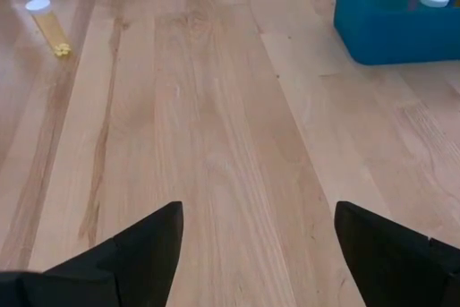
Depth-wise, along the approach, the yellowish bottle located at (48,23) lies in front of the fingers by 273 millimetres.
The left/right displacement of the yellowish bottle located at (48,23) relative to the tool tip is 222 millimetres left.
